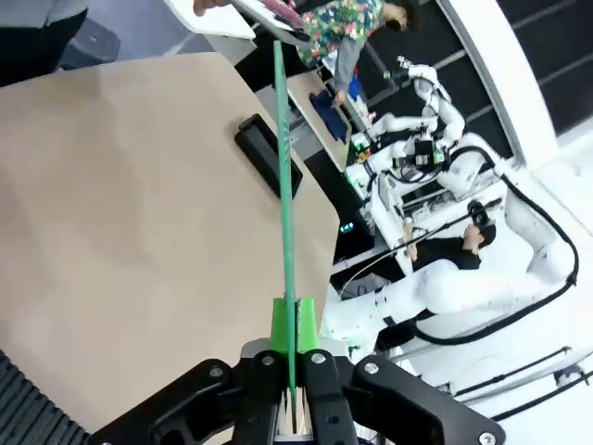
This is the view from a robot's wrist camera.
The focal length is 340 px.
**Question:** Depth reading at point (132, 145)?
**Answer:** 0.4 m.

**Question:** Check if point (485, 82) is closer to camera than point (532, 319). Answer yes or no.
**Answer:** No.

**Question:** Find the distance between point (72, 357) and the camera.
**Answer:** 0.2 m.

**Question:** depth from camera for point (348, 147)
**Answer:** 2.4 m.

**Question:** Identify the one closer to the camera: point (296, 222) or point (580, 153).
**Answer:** Point (296, 222).

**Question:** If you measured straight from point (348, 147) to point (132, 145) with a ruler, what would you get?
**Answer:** 2.1 m.

